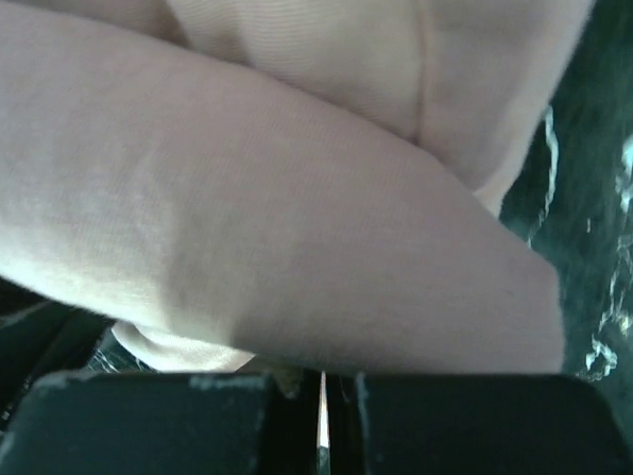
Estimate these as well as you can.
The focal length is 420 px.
The depth of the surface at x=289, y=46 is 80 mm.
From where the picture was taken, the surface at x=232, y=135 is about 76 mm away.
In camera coordinates, the surface at x=98, y=170 has a depth of 75 mm.
